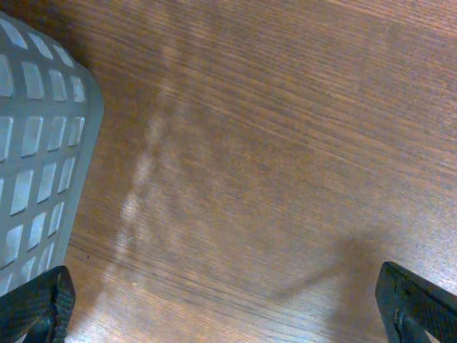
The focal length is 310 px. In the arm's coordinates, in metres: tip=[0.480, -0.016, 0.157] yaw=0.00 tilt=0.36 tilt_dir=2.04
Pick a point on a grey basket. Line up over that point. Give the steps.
Grey basket: pixel (13, 105)
Where the gripper would land: (259, 186)
Error right in the image ~ -0.116 m
Error up in the image ~ 0.057 m
Image right, in the arm's axes = (cos(yaw), sin(yaw)) = (cos(0.00), sin(0.00)) = (1.000, 0.000)
Image up, in the arm's axes = (-sin(yaw), cos(yaw)) = (0.000, 1.000)
Move = error right * image right + error up * image up = -0.116 * (1.000, 0.000) + 0.057 * (0.000, 1.000) = (-0.116, 0.057) m
Target = tip + move = (0.480, -0.016) + (-0.116, 0.057) = (0.364, 0.041) m
Length of the move = sqrt((-0.116)**2 + 0.057**2) = 0.129 m
Lined up before the move (within 0.02 m)? 0.129 >= 0.02, so no
